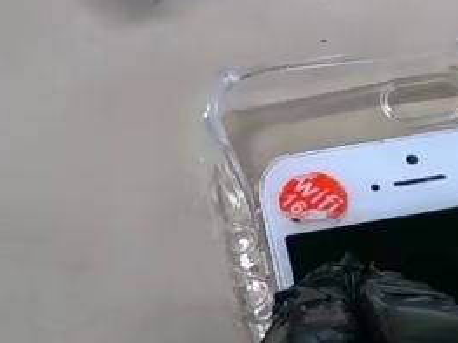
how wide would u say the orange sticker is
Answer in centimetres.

1.0

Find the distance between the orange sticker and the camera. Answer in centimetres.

10.5

